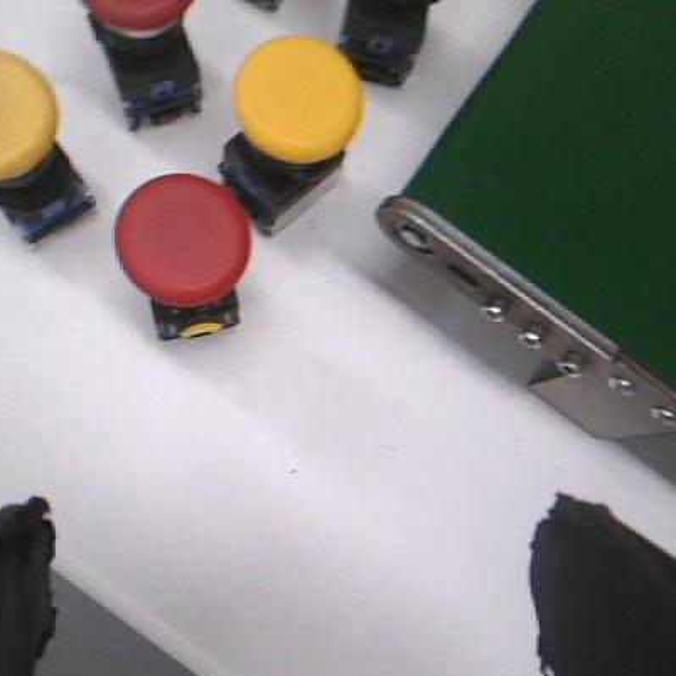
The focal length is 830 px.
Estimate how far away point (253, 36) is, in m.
0.323
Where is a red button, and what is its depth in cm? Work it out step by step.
Location: (181, 226)
Endpoints: (115, 240), (250, 240)
Apparent size = 250 - 115 = 135 px
True size ≈ 3.7 cm
Depth = focal length * true size / apparent size = 830 * 3.7 / 135 = 22.7 cm
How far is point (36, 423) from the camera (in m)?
0.294
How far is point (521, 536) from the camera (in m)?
0.309
